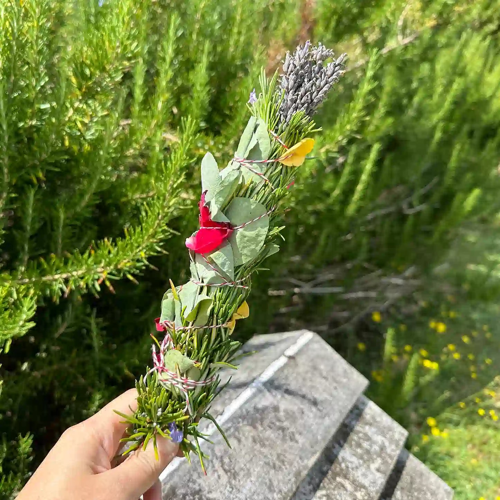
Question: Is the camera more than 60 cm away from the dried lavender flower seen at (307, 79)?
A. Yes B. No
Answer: B. No

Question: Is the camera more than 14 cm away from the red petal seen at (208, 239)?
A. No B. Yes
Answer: B. Yes

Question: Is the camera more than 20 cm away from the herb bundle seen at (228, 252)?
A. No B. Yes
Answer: B. Yes

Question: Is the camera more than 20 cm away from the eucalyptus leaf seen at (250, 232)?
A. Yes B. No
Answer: A. Yes

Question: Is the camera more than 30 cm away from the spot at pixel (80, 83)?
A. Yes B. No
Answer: A. Yes

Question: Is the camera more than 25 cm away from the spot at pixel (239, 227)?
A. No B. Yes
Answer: B. Yes

